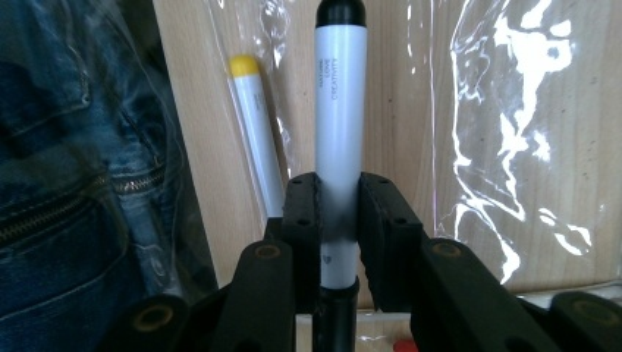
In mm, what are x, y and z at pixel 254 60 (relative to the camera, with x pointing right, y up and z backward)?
(-27, 56, -155)

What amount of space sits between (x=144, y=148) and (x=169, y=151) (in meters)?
0.01

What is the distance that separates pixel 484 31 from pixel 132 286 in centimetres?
25.9

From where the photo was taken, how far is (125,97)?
0.653ft

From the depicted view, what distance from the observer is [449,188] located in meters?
0.17

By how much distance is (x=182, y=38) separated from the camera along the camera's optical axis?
15.8cm

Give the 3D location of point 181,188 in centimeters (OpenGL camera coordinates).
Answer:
(-8.9, -0.9, -21.8)

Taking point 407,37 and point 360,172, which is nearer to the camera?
point 360,172

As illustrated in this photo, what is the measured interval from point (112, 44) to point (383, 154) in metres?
0.18

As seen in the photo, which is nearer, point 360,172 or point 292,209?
point 292,209

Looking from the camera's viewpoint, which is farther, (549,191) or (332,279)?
(549,191)

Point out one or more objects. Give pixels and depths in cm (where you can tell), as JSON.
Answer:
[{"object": "black cap", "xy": [341, 12]}, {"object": "yellow-capped marker", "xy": [253, 132], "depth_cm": 16.0}]

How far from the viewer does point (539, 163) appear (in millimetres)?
160

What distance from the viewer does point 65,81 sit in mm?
189

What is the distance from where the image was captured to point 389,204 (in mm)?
84

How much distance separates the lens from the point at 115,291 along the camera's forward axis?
20.9 cm

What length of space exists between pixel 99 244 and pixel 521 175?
0.814 feet

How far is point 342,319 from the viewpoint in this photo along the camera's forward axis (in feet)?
0.32
